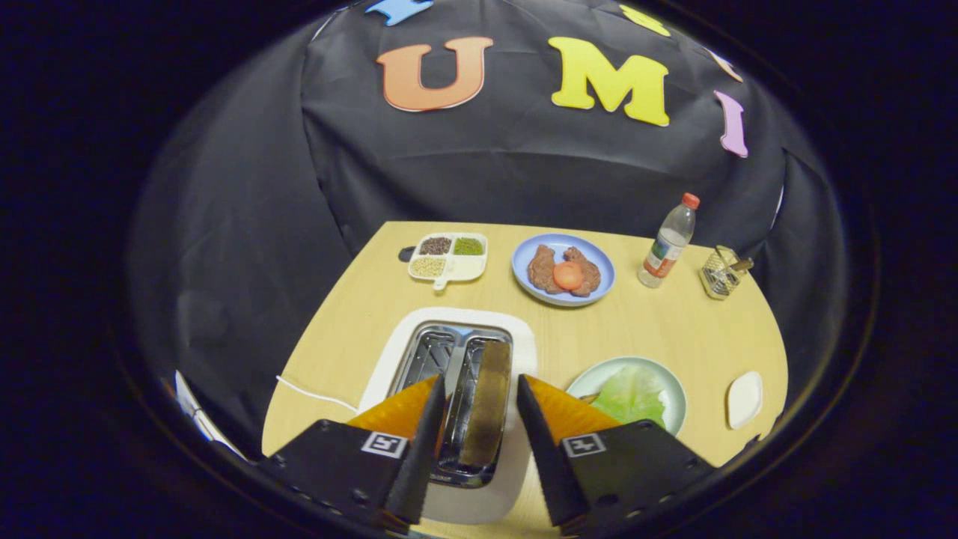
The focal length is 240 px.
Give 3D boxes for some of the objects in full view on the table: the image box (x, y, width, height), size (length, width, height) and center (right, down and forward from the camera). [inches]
white divided dish: [407, 233, 81, 57], [5.5, 4.9, 0.7], [-2.3, -0.2, 18.3] in

